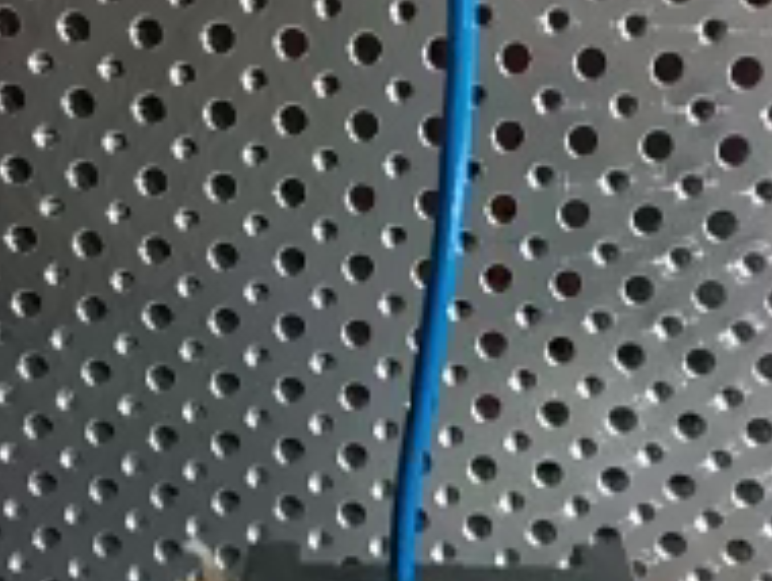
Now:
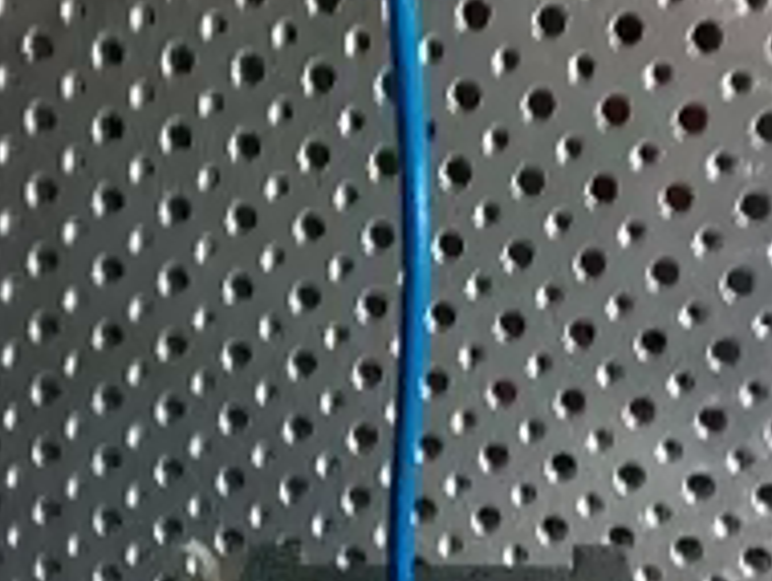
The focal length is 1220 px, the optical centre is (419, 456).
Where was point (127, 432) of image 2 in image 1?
out of view
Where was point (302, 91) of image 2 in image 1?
[130, 122]
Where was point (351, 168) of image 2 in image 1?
[184, 192]
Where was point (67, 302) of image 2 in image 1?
out of view
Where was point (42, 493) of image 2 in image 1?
out of view
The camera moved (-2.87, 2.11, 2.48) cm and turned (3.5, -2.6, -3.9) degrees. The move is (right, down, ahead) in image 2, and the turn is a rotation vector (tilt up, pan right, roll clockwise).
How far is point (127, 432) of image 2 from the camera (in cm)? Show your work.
In image 1: out of view, so can't triangulate
Depth ~ 37.9 cm
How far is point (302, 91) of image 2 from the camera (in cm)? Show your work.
In image 1: (130, 122)
Lens distortion: small
With the camera's turn undone = (130, 122) rotated by (-3.5, 2.6, 3.9) degrees = (212, 187)
Parallax in y = 187 - 91 = 96 px
Pixels from centre = 187 - 456 = -269 px
Depth = (focal length * move down - pixels from centre * move ahead) / parallax = (1220 * 2.11 - (-269) * 2.48) / 96 = (2574.2 - (-667.12)) / 96 = 3241.32 / 96 = 33.8 cm
